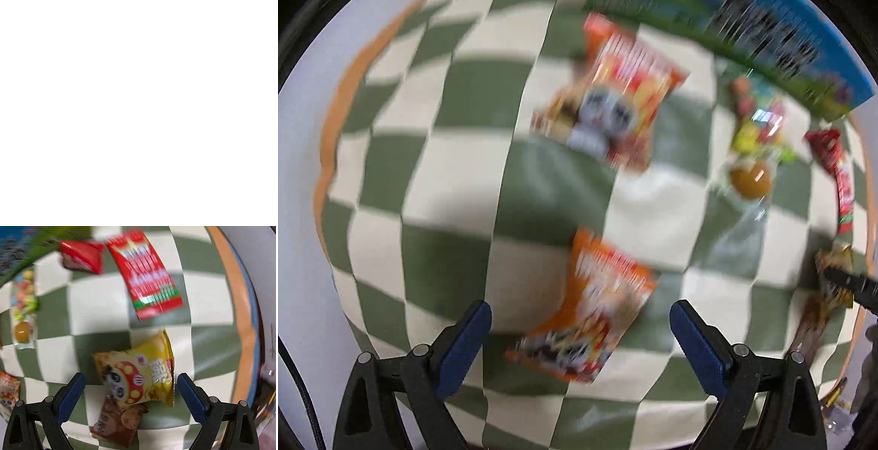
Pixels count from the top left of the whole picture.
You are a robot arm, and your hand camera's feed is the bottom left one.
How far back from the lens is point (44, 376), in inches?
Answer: 6.0 inches
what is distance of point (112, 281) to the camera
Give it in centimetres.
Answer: 14.3 centimetres
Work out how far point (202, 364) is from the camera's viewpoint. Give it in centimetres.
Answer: 14.2 centimetres
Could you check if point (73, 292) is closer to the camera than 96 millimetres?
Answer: nope
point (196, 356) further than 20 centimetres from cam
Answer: nope
